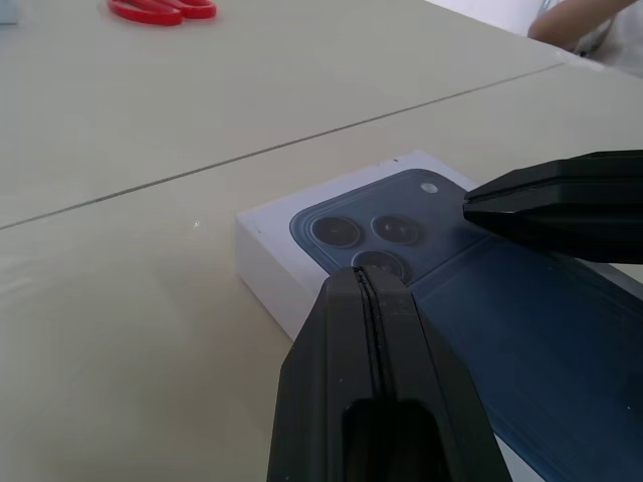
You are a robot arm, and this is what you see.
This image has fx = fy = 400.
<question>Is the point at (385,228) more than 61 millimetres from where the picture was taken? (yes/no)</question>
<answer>yes</answer>
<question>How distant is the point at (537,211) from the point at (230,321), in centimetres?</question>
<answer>around 11.2 centimetres</answer>
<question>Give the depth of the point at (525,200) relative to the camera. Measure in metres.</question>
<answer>around 0.128 metres</answer>
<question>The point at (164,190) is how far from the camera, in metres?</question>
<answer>around 0.202 metres</answer>
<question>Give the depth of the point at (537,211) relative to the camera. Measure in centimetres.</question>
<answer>around 12.6 centimetres</answer>
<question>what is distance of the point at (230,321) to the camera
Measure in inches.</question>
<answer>around 5.8 inches</answer>
